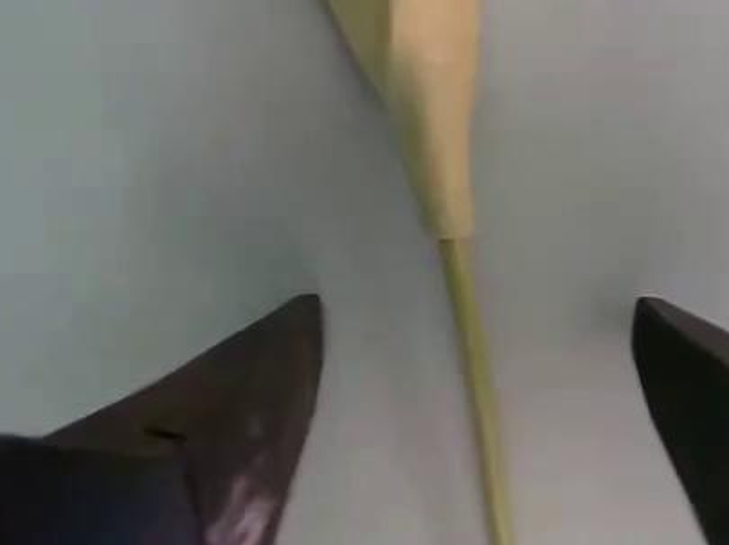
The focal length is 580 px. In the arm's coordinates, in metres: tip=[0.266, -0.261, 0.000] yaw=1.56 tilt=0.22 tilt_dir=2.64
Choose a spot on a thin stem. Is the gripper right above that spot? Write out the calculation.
Thin stem: at (461, 313)
Going straight down, the gripper lands at: (480, 318)
Offset right in the picture: about -0.004 m
Offset up in the picture: about 0.001 m
Picture right, in the arm's axes = (cos(yaw), sin(yaw)) = (cos(1.56), sin(1.56)) = (0.011, 1.000)
Picture up, in the arm's axes = (-sin(yaw), cos(yaw)) = (-1.000, 0.011)
Move = offset right * picture right + offset up * picture up = -0.004 * (0.011, 1.000) + 0.001 * (-1.000, 0.011) = (-0.001, -0.004) m
Target = tip + move = (0.266, -0.261) + (-0.001, -0.004) = (0.265, -0.265) m
Length of the move = sqrt((-0.001)^2 + (-0.004)^2) = 0.004 m
Lined up (within 0.02 m)? 0.004 < 0.02, so yes
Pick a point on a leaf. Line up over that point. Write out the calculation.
Leaf: at (427, 62)
Going straight down, the gripper lands at: (480, 318)
Offset right in the picture: about -0.012 m
Offset up in the picture: about 0.047 m
Picture right, in the arm's axes = (cos(yaw), sin(yaw)) = (cos(1.56), sin(1.56)) = (0.011, 1.000)
Picture up, in the arm's axes = (-sin(yaw), cos(yaw)) = (-1.000, 0.011)
Move = offset right * picture right + offset up * picture up = -0.012 * (0.011, 1.000) + 0.047 * (-1.000, 0.011) = (-0.047, -0.011) m
Target = tip + move = (0.266, -0.261) + (-0.047, -0.011) = (0.219, -0.272) m
Length of the move = sqrt((-0.047)^2 + (-0.011)^2) = 0.048 m
Already lined up (within 0.02 m)? 0.048 >= 0.02, so no
